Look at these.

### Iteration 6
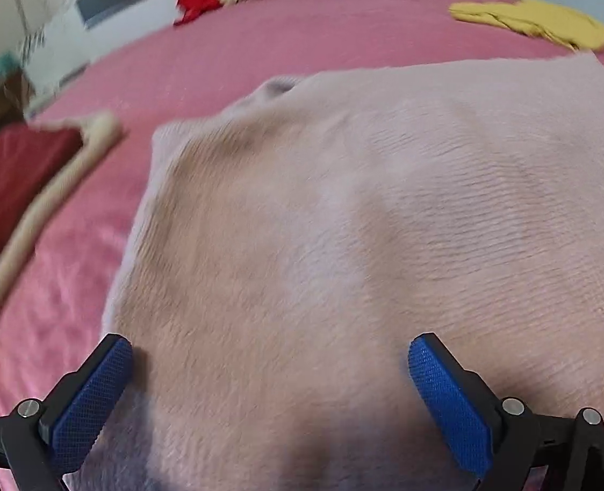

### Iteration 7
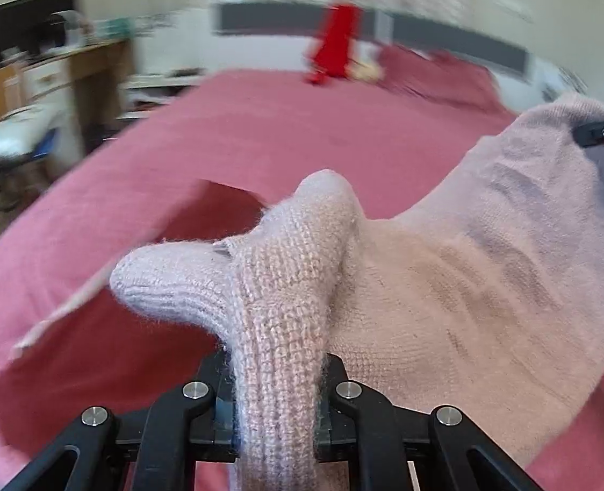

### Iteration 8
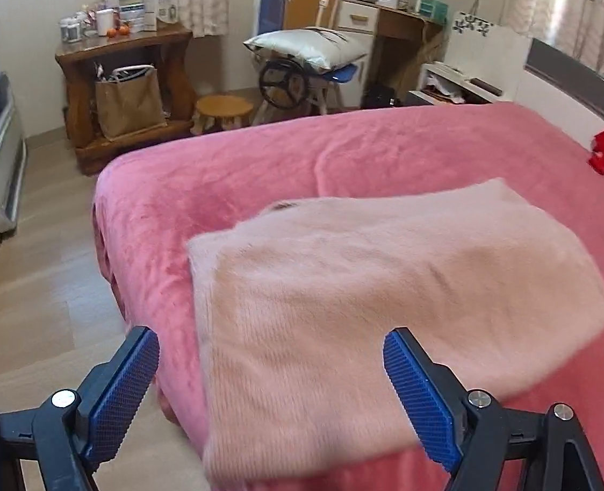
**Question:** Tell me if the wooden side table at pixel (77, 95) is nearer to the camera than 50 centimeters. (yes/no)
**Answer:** no

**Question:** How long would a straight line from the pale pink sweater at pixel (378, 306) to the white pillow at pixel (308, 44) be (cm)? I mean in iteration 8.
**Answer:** 106.4

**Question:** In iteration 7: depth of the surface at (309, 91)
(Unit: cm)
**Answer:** 136.3

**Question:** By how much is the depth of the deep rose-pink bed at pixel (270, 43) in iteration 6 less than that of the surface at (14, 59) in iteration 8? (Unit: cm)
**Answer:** 47.8

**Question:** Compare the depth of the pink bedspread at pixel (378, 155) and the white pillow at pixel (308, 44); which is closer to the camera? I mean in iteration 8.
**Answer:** pink bedspread

